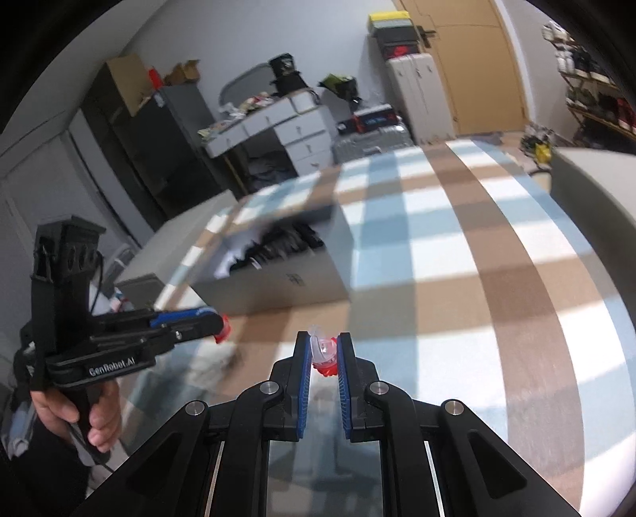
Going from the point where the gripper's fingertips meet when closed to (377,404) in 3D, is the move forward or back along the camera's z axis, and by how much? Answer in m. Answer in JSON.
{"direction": "back", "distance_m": 0.058}

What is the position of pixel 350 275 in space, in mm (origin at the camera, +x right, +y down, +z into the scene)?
(27, -1, 253)

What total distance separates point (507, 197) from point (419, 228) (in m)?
0.144

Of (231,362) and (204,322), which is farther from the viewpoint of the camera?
(231,362)

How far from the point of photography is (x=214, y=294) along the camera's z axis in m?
0.264

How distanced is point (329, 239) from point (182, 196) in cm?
232.6

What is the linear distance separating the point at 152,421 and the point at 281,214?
41.8 centimetres

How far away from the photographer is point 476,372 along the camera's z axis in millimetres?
138

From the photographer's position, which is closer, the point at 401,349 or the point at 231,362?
the point at 401,349

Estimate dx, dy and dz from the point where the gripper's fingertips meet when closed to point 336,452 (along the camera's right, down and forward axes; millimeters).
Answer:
(7, 85, 8)

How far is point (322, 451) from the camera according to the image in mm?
141

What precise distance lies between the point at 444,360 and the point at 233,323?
23.5cm

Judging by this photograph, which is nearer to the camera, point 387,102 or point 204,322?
point 204,322

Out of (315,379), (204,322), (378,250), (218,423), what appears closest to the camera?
(218,423)

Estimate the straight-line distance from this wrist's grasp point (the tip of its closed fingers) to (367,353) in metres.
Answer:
0.073

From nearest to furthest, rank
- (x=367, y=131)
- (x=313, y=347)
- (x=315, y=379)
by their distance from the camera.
(x=313, y=347) < (x=315, y=379) < (x=367, y=131)

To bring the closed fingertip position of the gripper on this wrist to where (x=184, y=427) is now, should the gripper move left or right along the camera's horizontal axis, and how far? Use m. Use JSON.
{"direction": "left", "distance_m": 0.044}

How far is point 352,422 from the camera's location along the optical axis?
0.066 m

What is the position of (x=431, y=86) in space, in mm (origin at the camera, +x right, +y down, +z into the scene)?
(640, -1133, 1032)

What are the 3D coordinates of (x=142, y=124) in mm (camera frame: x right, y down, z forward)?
(-1605, -1339, 1399)

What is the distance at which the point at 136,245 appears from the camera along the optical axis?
2.553 metres

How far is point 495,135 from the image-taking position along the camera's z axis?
56.04 inches

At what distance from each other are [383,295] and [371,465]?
14.9 centimetres

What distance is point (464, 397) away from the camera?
13.0 cm

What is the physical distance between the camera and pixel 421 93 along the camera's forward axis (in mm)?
1079

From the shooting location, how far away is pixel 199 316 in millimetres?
165

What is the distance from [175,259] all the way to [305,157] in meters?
1.381
